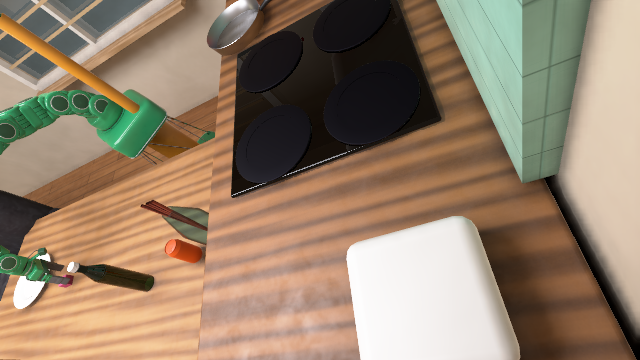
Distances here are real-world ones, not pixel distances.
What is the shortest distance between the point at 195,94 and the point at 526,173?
9.256 feet

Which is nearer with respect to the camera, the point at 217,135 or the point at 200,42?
the point at 217,135

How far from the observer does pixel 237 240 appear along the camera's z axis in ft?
2.992

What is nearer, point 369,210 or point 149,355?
point 369,210

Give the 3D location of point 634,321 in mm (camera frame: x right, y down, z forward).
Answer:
(461, 207, 499)

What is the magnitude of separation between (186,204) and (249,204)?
0.519 meters

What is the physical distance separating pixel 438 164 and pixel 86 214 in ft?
5.581

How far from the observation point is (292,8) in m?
1.275

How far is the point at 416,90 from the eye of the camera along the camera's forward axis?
2.677ft

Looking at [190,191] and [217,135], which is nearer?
[217,135]

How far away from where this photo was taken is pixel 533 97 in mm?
428

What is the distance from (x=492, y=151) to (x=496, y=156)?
0.014m

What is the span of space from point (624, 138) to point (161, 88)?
3.053 metres

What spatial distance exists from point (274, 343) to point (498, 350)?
1.479ft

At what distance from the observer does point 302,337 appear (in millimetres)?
712

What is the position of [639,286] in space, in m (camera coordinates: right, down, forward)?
(0.411, 0.137, 0.439)

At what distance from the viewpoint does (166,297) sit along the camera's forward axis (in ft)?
3.879

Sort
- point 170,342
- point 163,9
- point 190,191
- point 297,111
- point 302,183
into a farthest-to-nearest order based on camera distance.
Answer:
1. point 163,9
2. point 190,191
3. point 170,342
4. point 297,111
5. point 302,183

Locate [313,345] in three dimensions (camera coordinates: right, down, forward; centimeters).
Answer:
(-1.3, 33.7, 69.4)

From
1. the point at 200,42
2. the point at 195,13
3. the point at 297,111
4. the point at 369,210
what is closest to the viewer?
the point at 369,210

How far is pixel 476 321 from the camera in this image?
49.5 centimetres

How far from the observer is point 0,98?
9.052 feet

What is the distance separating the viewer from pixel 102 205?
164.1 centimetres
